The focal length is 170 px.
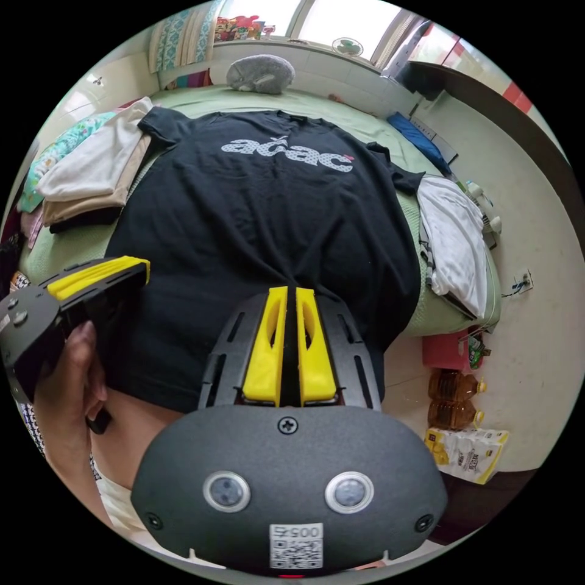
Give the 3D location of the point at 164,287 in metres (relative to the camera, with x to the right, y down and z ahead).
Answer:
(-0.150, -0.009, 0.163)

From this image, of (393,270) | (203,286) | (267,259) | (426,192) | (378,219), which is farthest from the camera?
(426,192)

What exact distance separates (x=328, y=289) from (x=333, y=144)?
0.380 meters

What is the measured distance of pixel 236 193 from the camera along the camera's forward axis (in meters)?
0.215

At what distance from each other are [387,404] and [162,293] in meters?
0.895

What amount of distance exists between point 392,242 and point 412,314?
0.123 m

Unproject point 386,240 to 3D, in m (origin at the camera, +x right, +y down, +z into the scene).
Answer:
(0.145, -0.086, 0.236)

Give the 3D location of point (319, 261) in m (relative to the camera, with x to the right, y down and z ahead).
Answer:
(0.031, -0.041, 0.207)

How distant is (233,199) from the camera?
0.210 m

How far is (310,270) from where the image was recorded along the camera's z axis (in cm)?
20.1

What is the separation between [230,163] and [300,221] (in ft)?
0.605

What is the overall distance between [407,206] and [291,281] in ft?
1.077

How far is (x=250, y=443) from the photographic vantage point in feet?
0.126

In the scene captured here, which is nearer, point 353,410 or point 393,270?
point 353,410

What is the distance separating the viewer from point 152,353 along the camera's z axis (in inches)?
5.53

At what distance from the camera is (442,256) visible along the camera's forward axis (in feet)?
0.770

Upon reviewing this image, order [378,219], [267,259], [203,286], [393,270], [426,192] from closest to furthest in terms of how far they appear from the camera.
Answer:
1. [203,286]
2. [267,259]
3. [393,270]
4. [378,219]
5. [426,192]

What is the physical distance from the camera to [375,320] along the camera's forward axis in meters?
0.226

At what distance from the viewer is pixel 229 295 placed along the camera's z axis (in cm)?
17.6

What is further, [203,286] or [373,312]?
[373,312]

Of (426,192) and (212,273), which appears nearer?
(212,273)

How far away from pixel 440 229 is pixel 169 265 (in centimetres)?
47.9

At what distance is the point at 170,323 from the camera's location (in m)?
0.154
